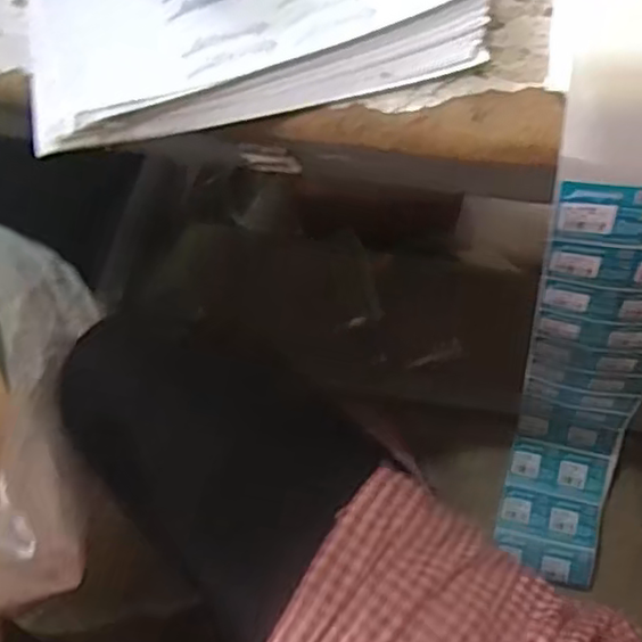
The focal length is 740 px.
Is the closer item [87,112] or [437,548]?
[87,112]

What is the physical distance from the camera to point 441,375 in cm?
93.7

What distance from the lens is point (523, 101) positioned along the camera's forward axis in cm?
38.5

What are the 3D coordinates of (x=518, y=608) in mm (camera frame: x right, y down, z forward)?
(123, 178, 442)

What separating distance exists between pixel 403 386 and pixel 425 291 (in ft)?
0.469

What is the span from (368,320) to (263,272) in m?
0.165

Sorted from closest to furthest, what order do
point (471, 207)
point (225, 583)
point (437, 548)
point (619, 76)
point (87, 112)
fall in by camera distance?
point (619, 76), point (87, 112), point (437, 548), point (225, 583), point (471, 207)

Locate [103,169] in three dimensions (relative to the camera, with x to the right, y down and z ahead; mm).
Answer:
(-268, -192, 995)

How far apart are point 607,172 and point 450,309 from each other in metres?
0.613

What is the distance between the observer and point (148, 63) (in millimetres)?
410

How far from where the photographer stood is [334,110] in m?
0.405

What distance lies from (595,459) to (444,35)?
22.86 inches

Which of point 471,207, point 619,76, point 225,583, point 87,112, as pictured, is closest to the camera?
point 619,76

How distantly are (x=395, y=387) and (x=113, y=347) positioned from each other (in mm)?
396

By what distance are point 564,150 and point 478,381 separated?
1.950 feet

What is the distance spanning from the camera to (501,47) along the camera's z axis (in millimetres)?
405

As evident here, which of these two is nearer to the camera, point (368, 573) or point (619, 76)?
point (619, 76)

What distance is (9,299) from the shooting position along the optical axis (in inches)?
20.49

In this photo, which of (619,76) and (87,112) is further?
(87,112)

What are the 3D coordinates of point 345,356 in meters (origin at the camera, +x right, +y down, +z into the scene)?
(0.035, 0.046, 0.958)

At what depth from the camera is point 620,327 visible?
20.84 inches

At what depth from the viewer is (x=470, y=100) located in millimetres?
391

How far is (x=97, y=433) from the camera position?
0.993m
